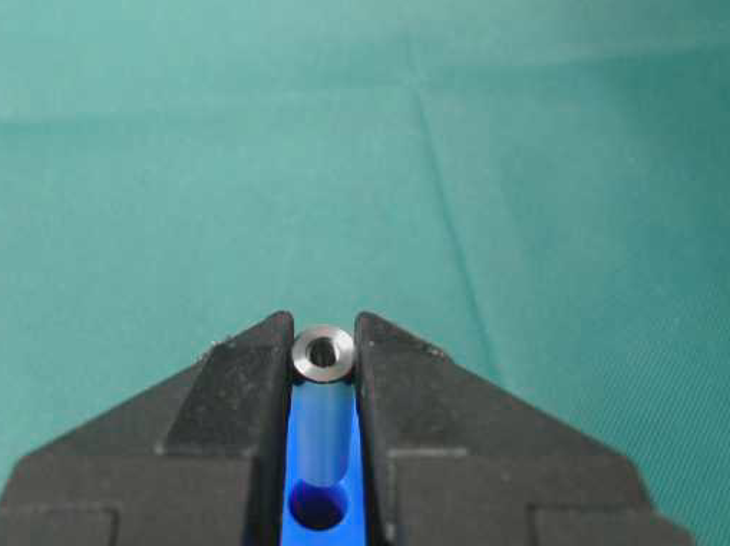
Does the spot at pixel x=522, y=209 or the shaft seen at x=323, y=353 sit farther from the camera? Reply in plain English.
Of the spot at pixel x=522, y=209 and the shaft seen at x=323, y=353, the one sitting further away is the spot at pixel x=522, y=209.
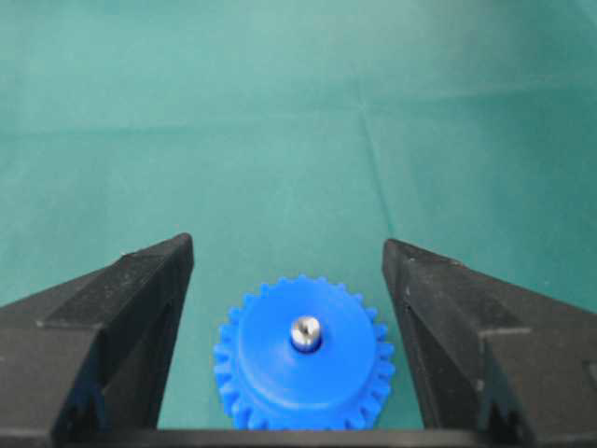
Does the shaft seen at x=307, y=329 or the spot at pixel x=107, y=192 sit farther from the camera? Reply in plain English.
Of the shaft seen at x=307, y=329 and the spot at pixel x=107, y=192, the one sitting further away is the spot at pixel x=107, y=192.
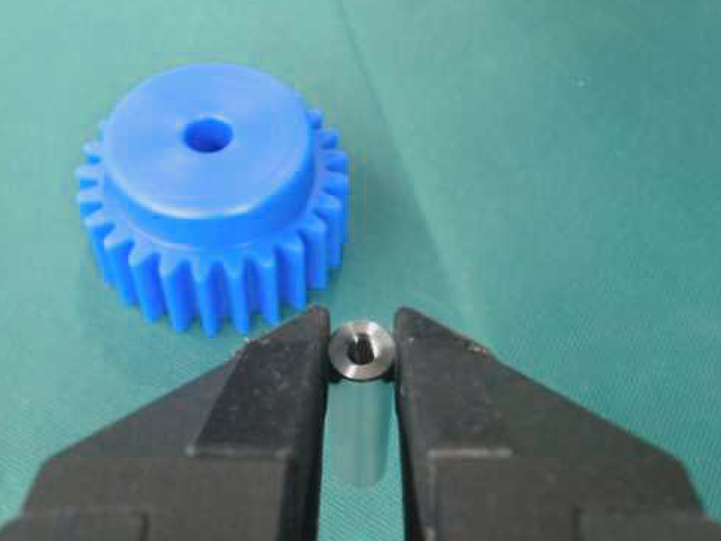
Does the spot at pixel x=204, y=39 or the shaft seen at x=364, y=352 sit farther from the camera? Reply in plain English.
Of the spot at pixel x=204, y=39 and the shaft seen at x=364, y=352, the one sitting further away is the spot at pixel x=204, y=39.
